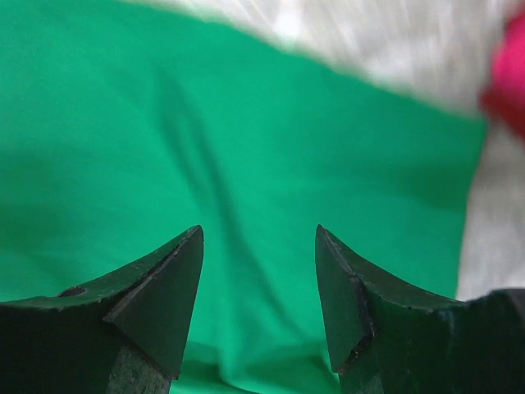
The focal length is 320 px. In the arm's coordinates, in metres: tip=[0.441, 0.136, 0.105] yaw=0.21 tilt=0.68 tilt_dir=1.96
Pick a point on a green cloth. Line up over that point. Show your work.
Green cloth: pixel (153, 123)
Spot straight below the gripper: (280, 195)
Gap right in the picture ≈ -0.094 m
Gap up in the picture ≈ 0.052 m
Picture right, in the arm's axes = (cos(yaw), sin(yaw)) = (cos(0.21), sin(0.21)) = (0.978, 0.208)
Picture up, in the arm's axes = (-sin(yaw), cos(yaw)) = (-0.208, 0.978)
Move = gap right · picture right + gap up · picture up = -0.094 · (0.978, 0.208) + 0.052 · (-0.208, 0.978) = (-0.103, 0.031) m
Goal = tip + move = (0.441, 0.136) + (-0.103, 0.031) = (0.338, 0.167) m
Distance to move = √((-0.103)² + 0.031²) = 0.108 m
Lined up already (within 0.02 m)? 0.108 ≥ 0.02, so no
